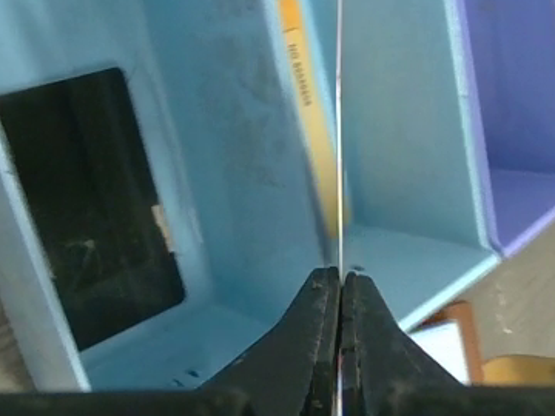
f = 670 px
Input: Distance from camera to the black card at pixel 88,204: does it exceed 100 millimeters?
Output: yes
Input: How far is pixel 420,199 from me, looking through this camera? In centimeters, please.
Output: That's 25.5 centimeters.
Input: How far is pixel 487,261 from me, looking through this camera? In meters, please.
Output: It's about 0.236 meters away.
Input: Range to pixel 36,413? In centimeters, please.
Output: Roughly 3.5 centimeters.
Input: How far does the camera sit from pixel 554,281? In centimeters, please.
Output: Roughly 41.7 centimeters.
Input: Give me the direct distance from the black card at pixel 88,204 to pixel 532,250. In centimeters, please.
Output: Best guess: 28.2 centimeters.
